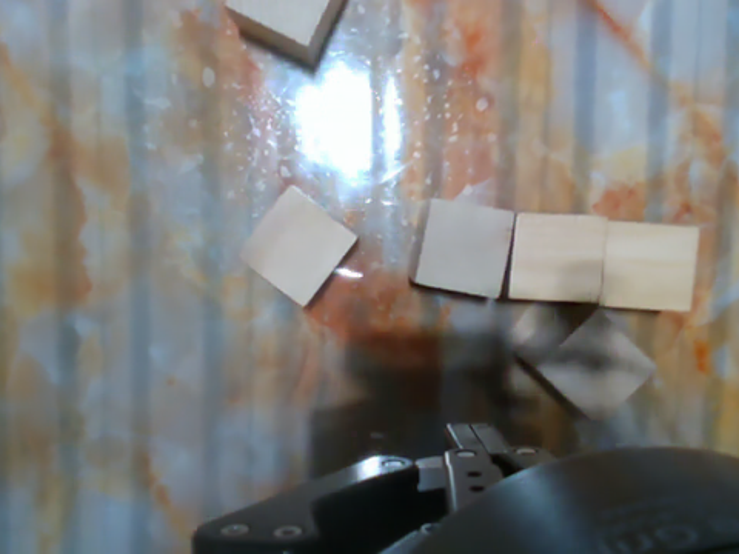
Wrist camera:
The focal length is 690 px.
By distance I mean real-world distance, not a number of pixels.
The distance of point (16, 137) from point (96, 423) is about 0.184 m.
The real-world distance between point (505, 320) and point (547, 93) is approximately 0.142 m.
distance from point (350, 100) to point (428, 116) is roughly 0.049 m
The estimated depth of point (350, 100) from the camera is 0.425 m.
